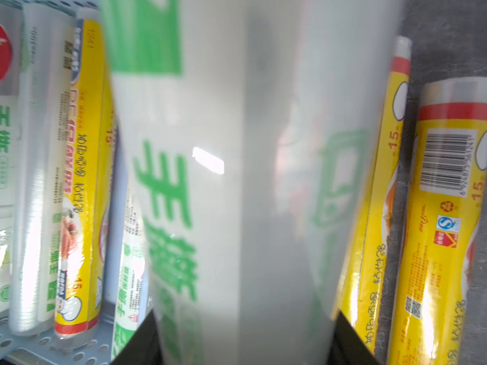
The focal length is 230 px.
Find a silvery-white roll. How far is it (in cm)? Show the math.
Position in the image: (44, 94)
Endpoints: (31, 334), (49, 7)
Size in the image = sqrt((49 - 31)**2 + (334 - 7)**2) = 327 px
True size ~ 30.0 cm
Depth = focal length * true size / size in the image = 230 * 30.0 / 327 = 21.1 cm
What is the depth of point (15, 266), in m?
0.230
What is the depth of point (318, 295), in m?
0.063
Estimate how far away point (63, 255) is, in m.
0.224
